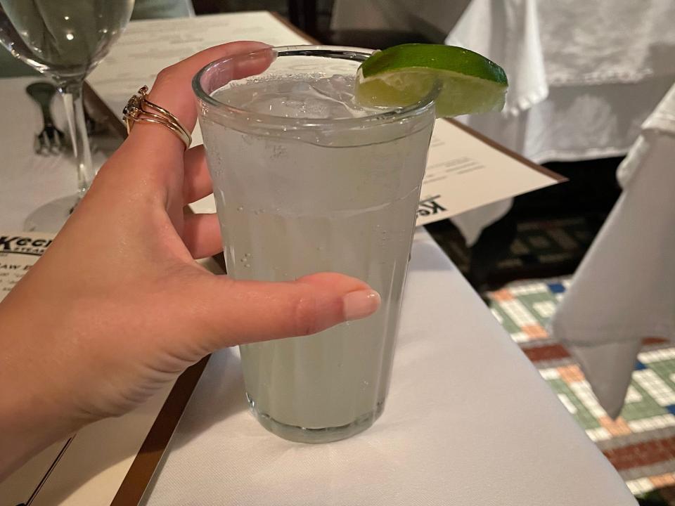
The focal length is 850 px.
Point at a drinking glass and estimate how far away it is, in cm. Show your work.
Location: (314, 223)
Edges: (297, 48), (337, 439)
Size in the image = sqrt((337 - 297)**2 + (439 - 48)**2) = 393 px
Physical size ~ 12.7 cm
Distance from the camera = focal length * physical size / size in the image = 850 * 12.7 / 393 = 27.5 cm
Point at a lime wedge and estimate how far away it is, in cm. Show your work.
Location: (428, 73)
Edges: (356, 74), (507, 84)
Size in the image = sqrt((507 - 356)**2 + (84 - 74)**2) = 151 px
Physical size ~ 4.7 cm
Distance from the camera = focal length * physical size / size in the image = 850 * 4.7 / 151 = 26.5 cm
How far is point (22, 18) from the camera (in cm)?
36.0
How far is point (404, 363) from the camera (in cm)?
32.0
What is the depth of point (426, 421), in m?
0.294
